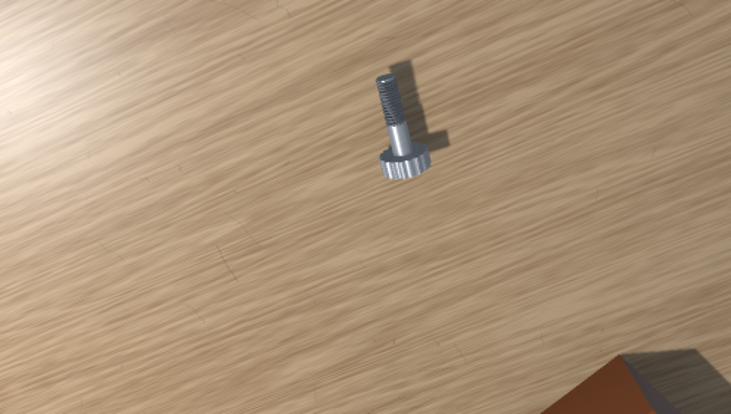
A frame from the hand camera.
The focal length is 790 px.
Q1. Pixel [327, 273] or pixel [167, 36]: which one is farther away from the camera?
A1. Pixel [327, 273] sits farther back.

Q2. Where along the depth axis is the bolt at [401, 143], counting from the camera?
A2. The camera is 37.6 centimeters from the bolt at [401, 143].

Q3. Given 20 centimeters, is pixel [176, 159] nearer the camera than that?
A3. No

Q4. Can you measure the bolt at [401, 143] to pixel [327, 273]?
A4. Around 8.8 centimeters, point to point.

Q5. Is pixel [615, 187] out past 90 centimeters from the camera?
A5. No

